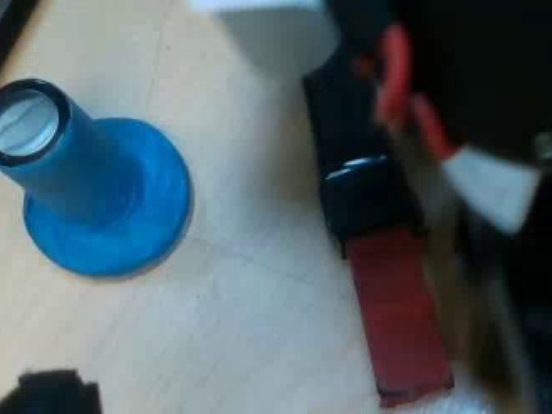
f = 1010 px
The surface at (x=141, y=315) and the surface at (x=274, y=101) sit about 79 millimetres from each other.
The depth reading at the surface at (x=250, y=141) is 326 millimetres.
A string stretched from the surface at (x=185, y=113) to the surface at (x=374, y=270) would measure 88 millimetres.
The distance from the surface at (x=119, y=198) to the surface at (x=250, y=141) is 49 millimetres.
